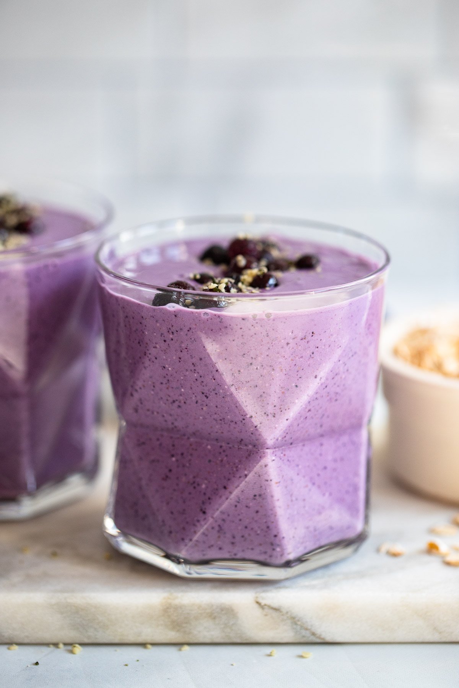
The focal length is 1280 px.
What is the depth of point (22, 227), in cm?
42.5
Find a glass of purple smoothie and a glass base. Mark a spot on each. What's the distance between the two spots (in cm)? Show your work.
Glass of purple smoothie: pixel (242, 392), depth ≈ 35.4 cm
Glass base: pixel (230, 564), depth ≈ 37.7 cm
Difference across the image ≈ 5.2 cm
Depth difference = 37.7 - 35.4 = 2.3 cm
Distance = √(difference across the image² + depth difference²) = √(5.2² + 2.3²) = 5.7 cm
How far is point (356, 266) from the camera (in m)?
0.395
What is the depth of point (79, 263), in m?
0.413
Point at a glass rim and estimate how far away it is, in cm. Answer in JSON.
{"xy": [248, 221], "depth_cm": 43.1}
